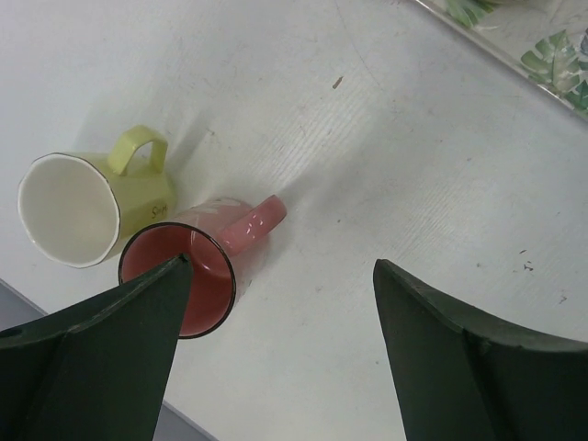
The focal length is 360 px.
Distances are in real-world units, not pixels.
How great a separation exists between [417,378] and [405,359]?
1.1 cm

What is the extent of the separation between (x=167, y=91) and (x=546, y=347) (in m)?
0.355

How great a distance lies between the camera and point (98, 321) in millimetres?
83

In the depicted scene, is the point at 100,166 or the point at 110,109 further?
the point at 110,109

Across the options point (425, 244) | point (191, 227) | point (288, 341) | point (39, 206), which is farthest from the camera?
point (288, 341)

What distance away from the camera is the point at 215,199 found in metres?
0.355

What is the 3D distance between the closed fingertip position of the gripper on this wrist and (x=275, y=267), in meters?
0.215

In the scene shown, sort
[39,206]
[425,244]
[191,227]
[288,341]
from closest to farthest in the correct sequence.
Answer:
[191,227]
[39,206]
[425,244]
[288,341]

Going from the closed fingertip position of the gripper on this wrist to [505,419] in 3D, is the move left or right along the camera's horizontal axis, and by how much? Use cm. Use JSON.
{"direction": "right", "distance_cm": 4.1}

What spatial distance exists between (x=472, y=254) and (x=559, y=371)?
1.027 feet

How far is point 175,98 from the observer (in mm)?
341

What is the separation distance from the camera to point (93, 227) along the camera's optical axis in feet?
0.896

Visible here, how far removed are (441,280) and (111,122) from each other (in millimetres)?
355

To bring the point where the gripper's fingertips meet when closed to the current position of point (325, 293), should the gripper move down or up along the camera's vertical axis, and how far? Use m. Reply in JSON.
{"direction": "down", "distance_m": 0.051}

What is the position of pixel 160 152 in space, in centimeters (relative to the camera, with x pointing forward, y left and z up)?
(30.2, 11.0, 6.0)

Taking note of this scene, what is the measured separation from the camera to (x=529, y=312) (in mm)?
332

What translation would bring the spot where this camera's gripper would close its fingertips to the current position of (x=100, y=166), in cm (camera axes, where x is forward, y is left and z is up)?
(10.2, 12.9, 5.8)

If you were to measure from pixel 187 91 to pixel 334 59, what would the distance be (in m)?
0.138

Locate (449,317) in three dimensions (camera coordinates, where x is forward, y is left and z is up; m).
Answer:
(0.084, -0.037, -0.022)

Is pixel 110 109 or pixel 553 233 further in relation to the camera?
pixel 110 109

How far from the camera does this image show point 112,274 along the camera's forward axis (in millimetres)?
393

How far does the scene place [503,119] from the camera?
0.301m

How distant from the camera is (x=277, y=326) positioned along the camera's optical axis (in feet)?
1.234

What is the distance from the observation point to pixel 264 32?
316 mm

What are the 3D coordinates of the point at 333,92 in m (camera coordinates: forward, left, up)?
(0.317, -0.037, 0.116)

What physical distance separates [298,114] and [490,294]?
24.3cm

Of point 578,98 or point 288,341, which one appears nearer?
point 578,98
